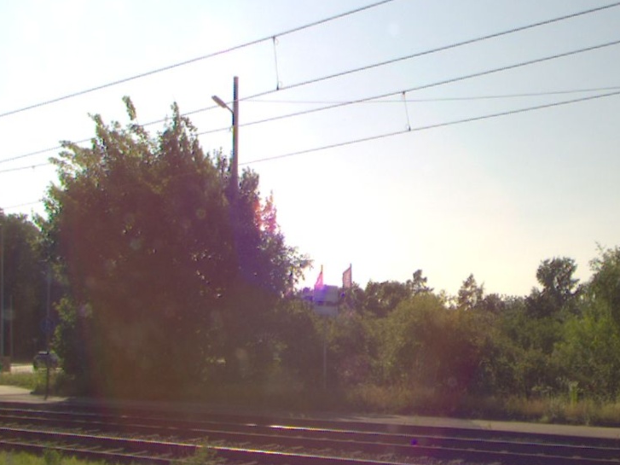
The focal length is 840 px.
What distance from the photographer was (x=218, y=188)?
32117 millimetres

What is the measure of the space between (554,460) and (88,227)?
24868 millimetres

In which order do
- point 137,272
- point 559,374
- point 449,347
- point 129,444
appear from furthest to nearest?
1. point 137,272
2. point 449,347
3. point 559,374
4. point 129,444

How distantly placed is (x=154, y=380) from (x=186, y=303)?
398cm

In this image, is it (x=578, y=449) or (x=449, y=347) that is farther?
(x=449, y=347)

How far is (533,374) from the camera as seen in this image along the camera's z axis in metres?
22.8

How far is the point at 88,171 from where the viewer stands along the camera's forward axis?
33.4m

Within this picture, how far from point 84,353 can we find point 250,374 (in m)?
8.84

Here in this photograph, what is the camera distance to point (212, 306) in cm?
3069

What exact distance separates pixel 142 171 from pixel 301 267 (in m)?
6.63

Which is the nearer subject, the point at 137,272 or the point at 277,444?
the point at 277,444

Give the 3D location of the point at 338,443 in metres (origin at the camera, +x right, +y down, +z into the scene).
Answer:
(0.50, 3.62, 14.68)

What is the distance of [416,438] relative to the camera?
606 inches

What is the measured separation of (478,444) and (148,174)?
19.9m

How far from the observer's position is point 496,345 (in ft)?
82.7

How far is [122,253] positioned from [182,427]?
16527 mm

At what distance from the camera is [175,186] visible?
29677 mm

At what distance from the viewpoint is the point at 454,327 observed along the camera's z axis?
84.4 feet

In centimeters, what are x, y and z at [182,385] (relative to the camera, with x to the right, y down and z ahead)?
(-489, 563, 3197)

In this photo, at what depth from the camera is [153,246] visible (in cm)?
3043

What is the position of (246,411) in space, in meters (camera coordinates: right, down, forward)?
(-1.76, 4.80, 23.14)

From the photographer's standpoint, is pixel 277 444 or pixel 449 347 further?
pixel 449 347

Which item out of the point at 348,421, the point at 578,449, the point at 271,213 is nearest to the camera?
the point at 578,449
